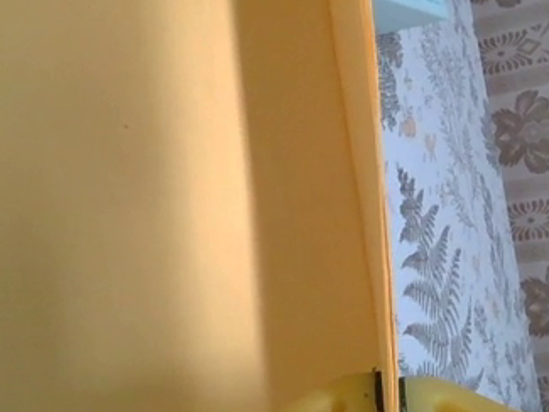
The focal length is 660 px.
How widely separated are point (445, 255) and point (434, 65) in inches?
4.85

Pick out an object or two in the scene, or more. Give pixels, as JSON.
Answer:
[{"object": "box", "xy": [59, 129]}]

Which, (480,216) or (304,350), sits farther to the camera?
(480,216)

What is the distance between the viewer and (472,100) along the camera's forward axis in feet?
1.496

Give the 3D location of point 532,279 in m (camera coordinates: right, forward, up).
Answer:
(0.210, 0.518, -0.061)

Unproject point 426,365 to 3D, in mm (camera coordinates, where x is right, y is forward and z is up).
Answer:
(74, 318, -77)

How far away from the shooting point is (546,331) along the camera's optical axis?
0.513 m

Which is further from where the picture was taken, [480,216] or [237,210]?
[480,216]

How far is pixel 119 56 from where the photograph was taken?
11.3cm

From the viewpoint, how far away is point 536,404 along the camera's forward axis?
47.0 cm

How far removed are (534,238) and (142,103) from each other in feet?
1.532

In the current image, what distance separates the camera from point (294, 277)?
0.112 metres

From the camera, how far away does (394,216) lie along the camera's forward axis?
31.4cm

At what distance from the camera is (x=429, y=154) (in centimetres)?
36.7

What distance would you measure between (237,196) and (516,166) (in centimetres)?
45.7

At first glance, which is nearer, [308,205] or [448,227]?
[308,205]

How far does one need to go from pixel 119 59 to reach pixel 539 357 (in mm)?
492

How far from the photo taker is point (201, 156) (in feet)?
0.371
